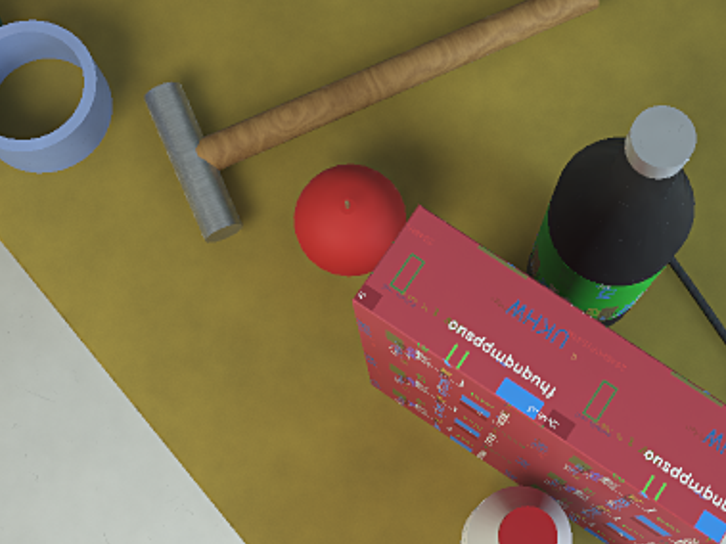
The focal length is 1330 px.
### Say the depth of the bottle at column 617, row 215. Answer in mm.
about 664 millimetres

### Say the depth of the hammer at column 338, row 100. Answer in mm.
about 896 millimetres

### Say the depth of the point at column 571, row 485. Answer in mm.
about 697 millimetres

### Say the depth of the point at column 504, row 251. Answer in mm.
about 895 millimetres

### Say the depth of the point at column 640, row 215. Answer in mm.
about 659 millimetres

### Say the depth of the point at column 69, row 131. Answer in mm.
about 874 millimetres

